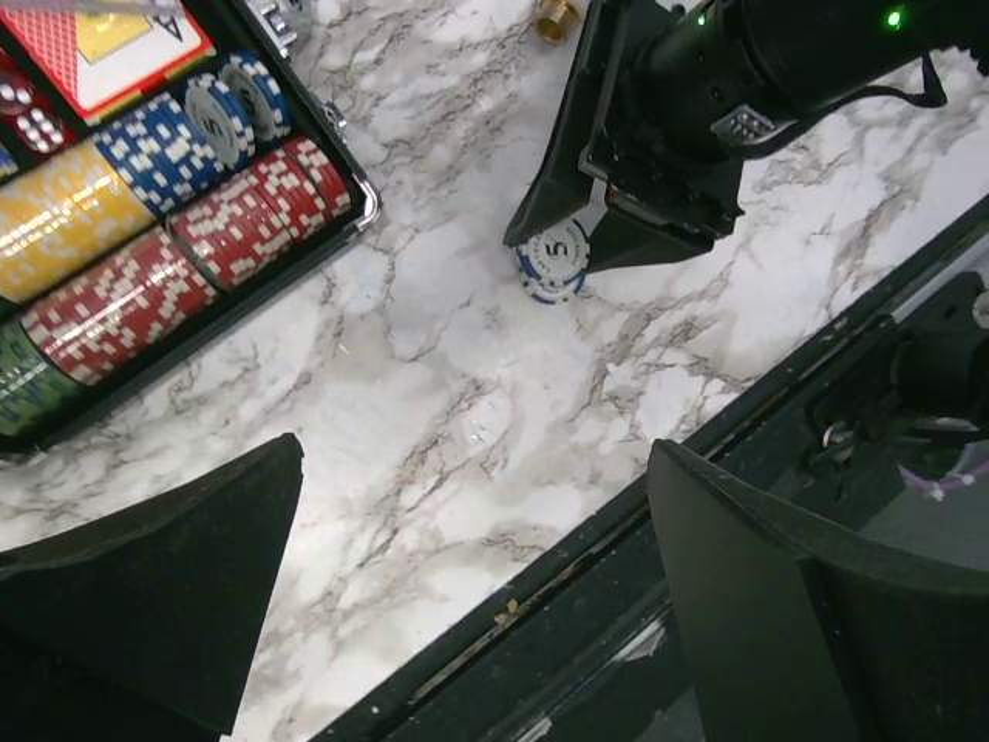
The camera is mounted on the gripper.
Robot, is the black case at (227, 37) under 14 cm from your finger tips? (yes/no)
No

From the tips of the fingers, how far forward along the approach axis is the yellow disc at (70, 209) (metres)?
The yellow disc at (70, 209): 0.128 m.

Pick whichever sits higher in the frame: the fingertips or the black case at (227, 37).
In the frame, the black case at (227, 37) appears higher than the fingertips.

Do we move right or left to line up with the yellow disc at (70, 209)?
Left, I think.

